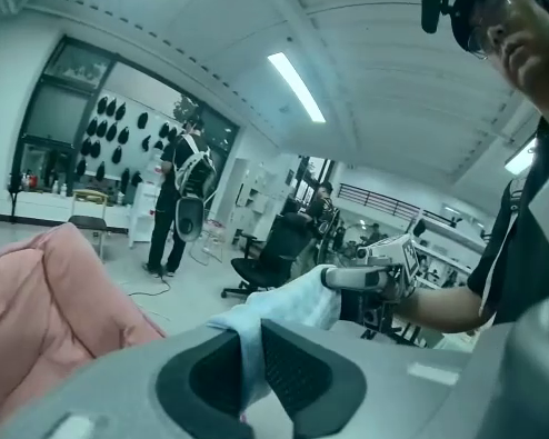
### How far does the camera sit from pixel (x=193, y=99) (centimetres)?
243.5 centimetres.

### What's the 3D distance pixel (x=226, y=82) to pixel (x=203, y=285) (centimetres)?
318.3 centimetres.

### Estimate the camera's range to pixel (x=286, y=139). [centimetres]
376.5 centimetres.

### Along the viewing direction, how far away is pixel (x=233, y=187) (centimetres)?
322.2 centimetres.

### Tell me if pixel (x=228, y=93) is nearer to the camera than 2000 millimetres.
No.

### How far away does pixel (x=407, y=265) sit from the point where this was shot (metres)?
0.208 metres.

